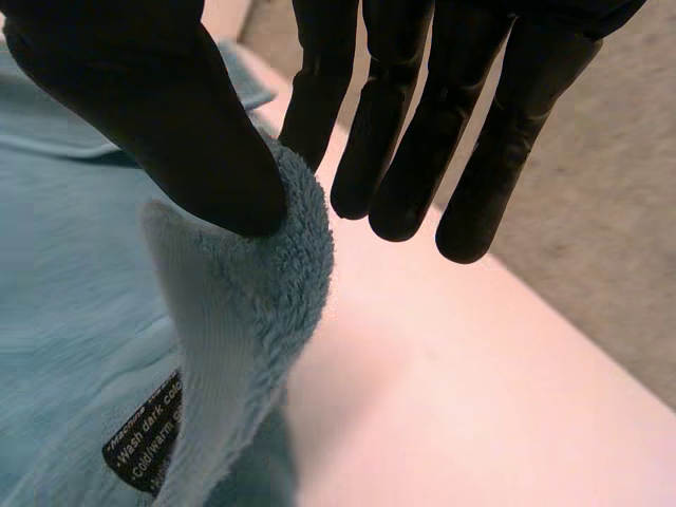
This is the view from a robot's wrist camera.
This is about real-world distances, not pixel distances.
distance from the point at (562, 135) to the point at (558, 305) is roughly 10.2 inches
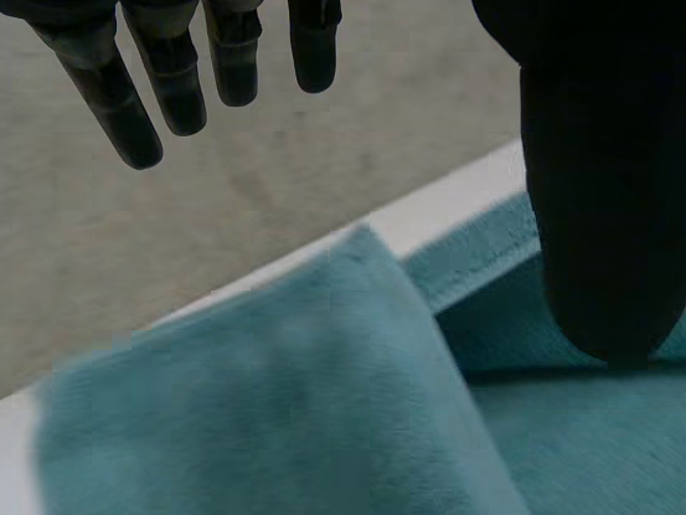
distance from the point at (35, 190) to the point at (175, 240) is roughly 6.2 inches
